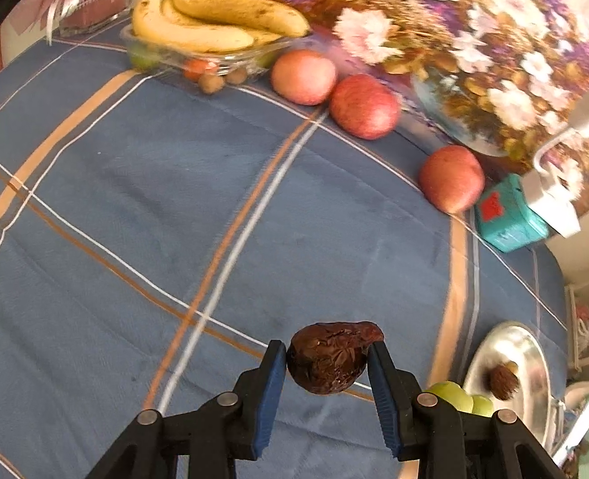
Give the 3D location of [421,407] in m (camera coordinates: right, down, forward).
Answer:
(0.037, 0.049, 0.063)

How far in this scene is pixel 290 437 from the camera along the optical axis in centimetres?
14.3

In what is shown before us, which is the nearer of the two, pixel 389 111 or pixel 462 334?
pixel 462 334

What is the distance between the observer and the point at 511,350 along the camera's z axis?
0.227 meters

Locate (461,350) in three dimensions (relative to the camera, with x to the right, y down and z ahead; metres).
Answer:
(0.158, 0.102, 0.208)

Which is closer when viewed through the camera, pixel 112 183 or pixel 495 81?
pixel 112 183

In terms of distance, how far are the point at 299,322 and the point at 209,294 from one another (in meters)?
0.064

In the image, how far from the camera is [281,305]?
0.593ft

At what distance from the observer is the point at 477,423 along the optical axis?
5.5 centimetres

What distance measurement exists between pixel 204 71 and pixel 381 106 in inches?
7.03

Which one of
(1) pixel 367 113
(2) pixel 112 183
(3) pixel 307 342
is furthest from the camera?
(1) pixel 367 113

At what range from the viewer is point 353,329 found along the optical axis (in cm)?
11.7

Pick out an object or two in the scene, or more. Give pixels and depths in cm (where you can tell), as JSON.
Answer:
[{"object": "glass dish", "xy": [172, 58]}, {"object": "flower painting", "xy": [475, 38]}, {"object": "wrinkled dark-brown dried date", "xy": [328, 359], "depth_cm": 10.1}, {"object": "plate", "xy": [535, 363], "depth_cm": 21.8}]

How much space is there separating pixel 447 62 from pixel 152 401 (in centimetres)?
41.3

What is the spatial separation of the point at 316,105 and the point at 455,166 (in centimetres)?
16.5

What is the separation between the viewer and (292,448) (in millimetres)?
140

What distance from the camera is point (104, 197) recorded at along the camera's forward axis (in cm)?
17.1

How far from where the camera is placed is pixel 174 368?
0.467 feet
